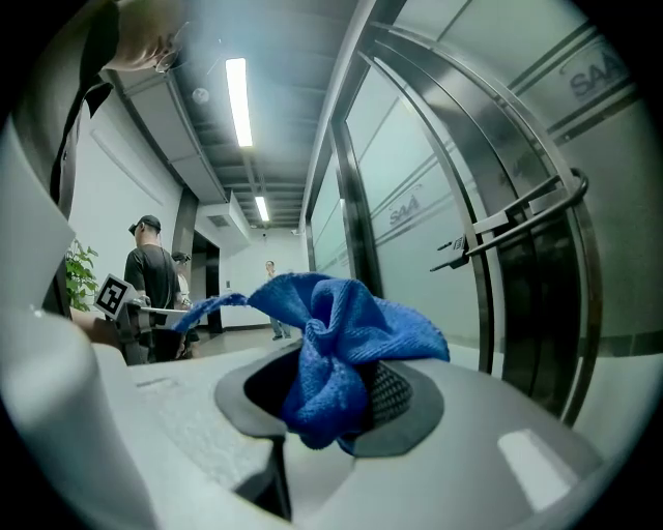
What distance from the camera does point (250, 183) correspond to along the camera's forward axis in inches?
115.28

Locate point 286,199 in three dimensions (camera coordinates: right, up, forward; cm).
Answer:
(-122.5, 170.2, 381.6)

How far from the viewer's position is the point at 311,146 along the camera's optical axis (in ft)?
7.737

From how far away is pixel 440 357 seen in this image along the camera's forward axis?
6.9cm

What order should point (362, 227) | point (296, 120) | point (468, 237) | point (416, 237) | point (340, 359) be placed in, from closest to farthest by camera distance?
point (340, 359) < point (468, 237) < point (416, 237) < point (362, 227) < point (296, 120)

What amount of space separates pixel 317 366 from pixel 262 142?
3136mm

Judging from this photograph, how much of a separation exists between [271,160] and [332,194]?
1812mm

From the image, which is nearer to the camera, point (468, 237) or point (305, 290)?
point (305, 290)

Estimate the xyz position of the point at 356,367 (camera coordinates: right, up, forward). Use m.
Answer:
(0.013, -0.057, 0.076)

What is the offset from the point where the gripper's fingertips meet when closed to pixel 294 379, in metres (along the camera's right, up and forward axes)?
(-0.016, -0.015, -0.028)

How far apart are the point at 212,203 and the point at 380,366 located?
4142mm

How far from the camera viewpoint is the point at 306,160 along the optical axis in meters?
2.670

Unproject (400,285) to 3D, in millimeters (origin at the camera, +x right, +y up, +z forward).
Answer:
(327, -102, 727)

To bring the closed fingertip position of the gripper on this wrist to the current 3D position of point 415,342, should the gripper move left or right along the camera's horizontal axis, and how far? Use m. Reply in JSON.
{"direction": "right", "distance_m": 0.050}

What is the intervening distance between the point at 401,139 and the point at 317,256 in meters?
2.309

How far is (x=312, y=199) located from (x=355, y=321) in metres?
2.878

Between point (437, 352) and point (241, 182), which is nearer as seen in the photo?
point (437, 352)

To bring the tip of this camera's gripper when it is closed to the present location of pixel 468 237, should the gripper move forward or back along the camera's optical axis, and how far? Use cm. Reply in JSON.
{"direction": "forward", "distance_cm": 20.4}

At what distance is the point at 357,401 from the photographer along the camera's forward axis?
0.066 meters

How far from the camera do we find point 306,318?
3.59 inches

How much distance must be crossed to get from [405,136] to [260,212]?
4.019m

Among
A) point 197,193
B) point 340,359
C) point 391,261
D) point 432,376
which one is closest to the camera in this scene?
point 432,376

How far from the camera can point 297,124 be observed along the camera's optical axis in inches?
74.94

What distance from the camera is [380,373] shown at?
0.227 feet

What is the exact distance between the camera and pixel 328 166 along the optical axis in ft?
5.759

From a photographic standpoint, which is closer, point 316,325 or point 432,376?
point 432,376

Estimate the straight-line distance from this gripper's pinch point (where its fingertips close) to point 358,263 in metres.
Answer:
0.892
